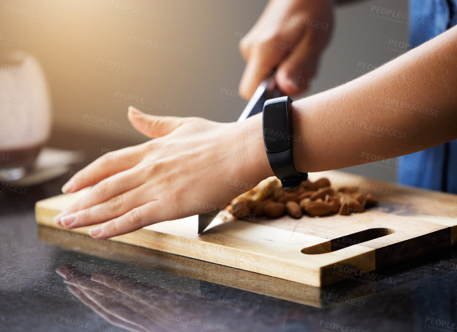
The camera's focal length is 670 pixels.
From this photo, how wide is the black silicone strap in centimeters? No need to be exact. The real width of the black silicone strap is roughly 2 cm.
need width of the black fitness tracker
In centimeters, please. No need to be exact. A grasp on the black fitness tracker requires a jaw opening of about 2 cm.
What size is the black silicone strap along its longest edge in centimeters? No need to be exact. At its longest, the black silicone strap measures roughly 7 cm.
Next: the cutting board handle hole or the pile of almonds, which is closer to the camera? Between the cutting board handle hole and the pile of almonds, the one that comes first in depth is the cutting board handle hole.
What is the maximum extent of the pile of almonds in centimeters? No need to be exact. At its longest, the pile of almonds measures roughly 14 cm.
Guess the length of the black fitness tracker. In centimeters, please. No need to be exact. The overall length of the black fitness tracker works out to 7 cm.
